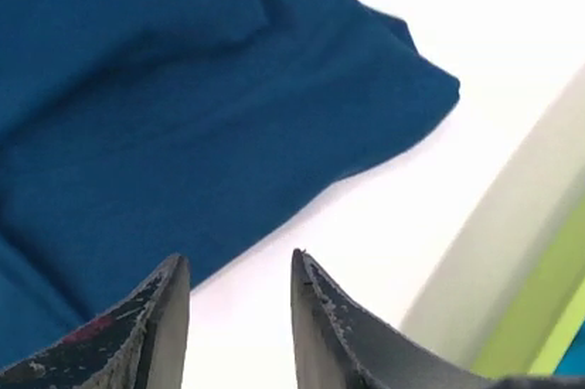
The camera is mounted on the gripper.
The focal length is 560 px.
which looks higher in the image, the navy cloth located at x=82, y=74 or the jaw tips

The navy cloth located at x=82, y=74.

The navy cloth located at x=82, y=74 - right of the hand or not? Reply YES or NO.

NO.

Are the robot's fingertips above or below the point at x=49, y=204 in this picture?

Below.

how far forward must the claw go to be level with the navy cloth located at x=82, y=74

12.2 cm.

